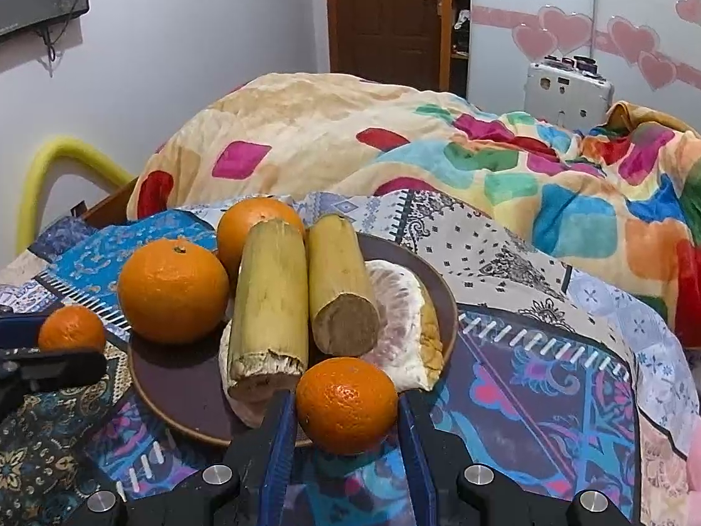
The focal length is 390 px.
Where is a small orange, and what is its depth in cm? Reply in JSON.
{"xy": [345, 400], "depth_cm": 11.0}
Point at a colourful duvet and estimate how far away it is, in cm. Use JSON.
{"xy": [648, 208], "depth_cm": 45.3}
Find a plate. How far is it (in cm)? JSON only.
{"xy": [178, 380], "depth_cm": 19.6}
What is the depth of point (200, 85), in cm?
151.5
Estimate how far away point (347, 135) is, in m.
0.57
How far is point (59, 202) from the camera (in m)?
1.04
